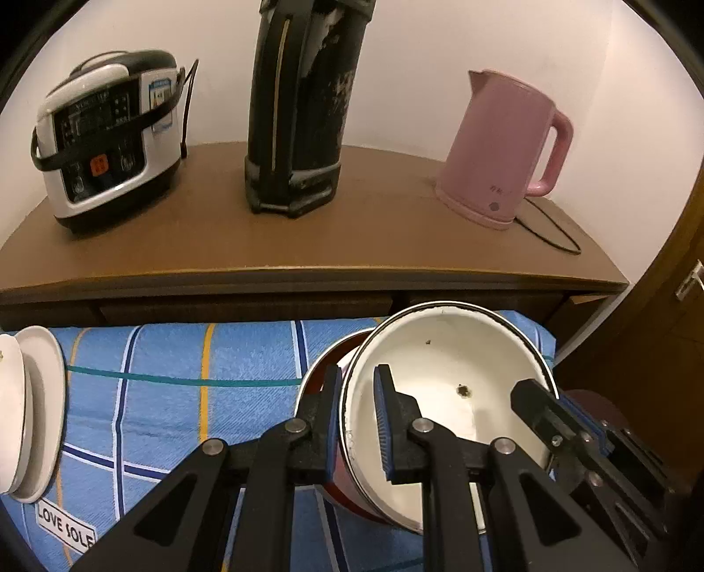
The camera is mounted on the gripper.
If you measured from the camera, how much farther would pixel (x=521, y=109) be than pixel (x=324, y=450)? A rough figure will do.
17cm

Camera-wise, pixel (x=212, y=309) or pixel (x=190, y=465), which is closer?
pixel (x=190, y=465)

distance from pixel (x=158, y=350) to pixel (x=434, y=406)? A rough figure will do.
22cm

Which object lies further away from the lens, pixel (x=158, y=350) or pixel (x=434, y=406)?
pixel (x=158, y=350)

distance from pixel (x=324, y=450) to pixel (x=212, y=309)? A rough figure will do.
21cm

